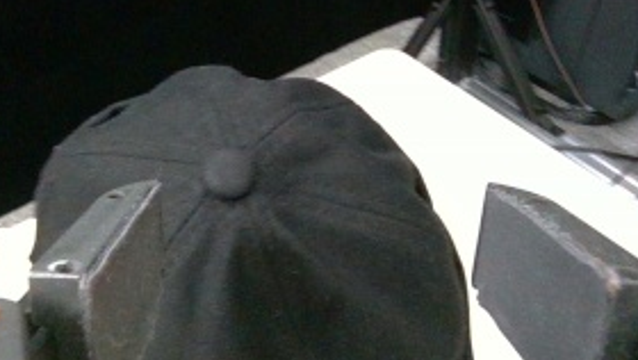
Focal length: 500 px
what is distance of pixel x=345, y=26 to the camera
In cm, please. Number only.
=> 134.7
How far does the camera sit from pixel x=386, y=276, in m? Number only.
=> 0.164
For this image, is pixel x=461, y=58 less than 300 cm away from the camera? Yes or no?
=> Yes
